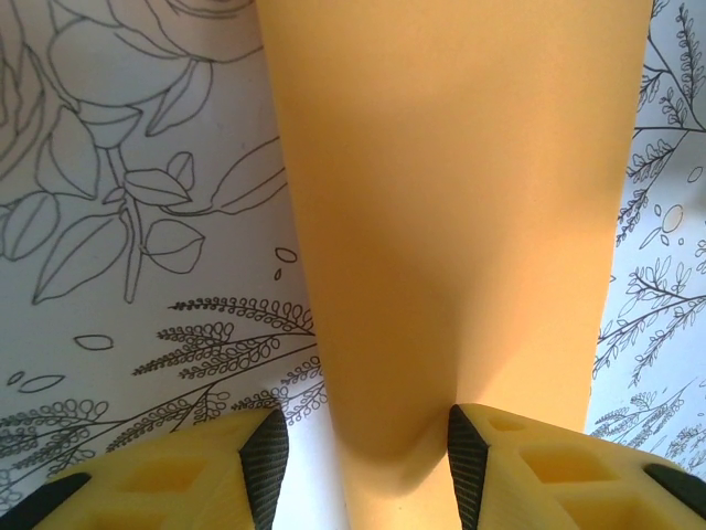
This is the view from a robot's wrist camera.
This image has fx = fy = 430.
Query: Find the depth of the spot at <222, 29>. Give it in cm.
Result: It's 6.2 cm away.
Query: Find the depth of the spot at <331, 156>. Give it in cm.
Result: It's 7.3 cm away.
Query: Find the depth of the spot at <28, 263>. Give it in cm.
Result: It's 6.2 cm away.
Query: Find the depth of the spot at <526, 189>. Give it in cm.
Result: It's 9.3 cm away.
Query: Find the depth of the spot at <228, 496>. Give it in cm.
Result: It's 6.1 cm away.
Query: Find the depth of the spot at <551, 94>. Give it in cm.
Result: It's 8.8 cm away.
Query: What distance separates the spot at <482, 171> from the camera (cm)?
Result: Close to 8.6 cm.
